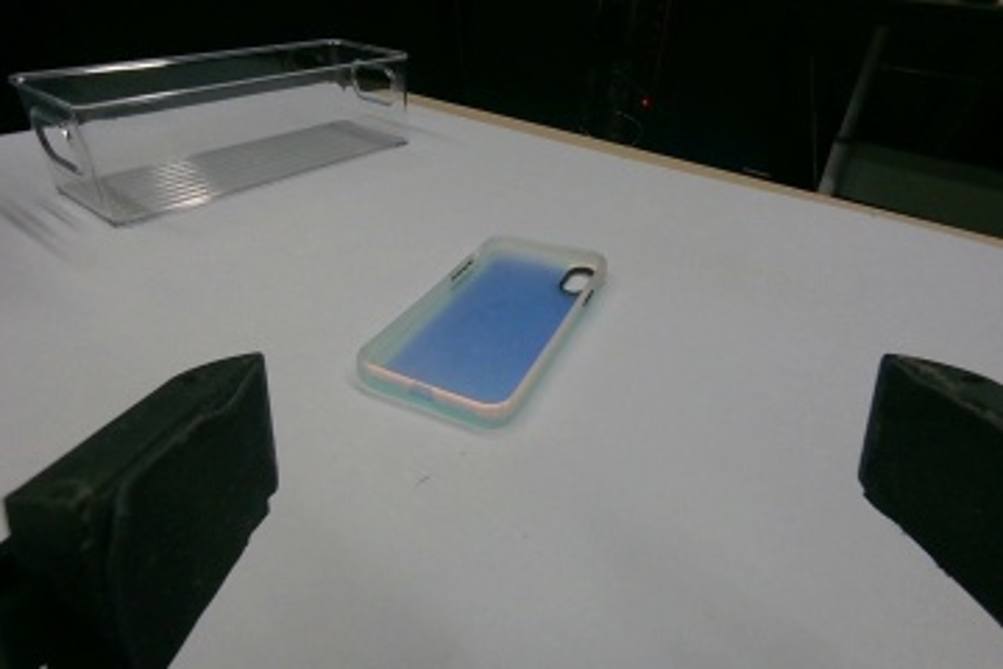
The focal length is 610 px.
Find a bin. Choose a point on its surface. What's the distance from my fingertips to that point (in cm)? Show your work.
Where the fingertips would meet: pixel (559, 368), depth ≈ 11.2 cm
Bin: pixel (207, 118), depth ≈ 39.2 cm
Forward = object depth - fingertip depth = 39.2 - 11.2 = 28.0 cm
Right of the fingertips ≈ -20.7 cm
Down from the fingertips ≈ -14.7 cm
Distance = √(forward² + right² + down²) = √(28.0² + (-20.7)² + (-14.7)²) = 37.8 cm
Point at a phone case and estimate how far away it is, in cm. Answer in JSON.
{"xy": [486, 333], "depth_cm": 29.2}
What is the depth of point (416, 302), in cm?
30.3
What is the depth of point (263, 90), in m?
0.411
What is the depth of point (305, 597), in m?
0.175
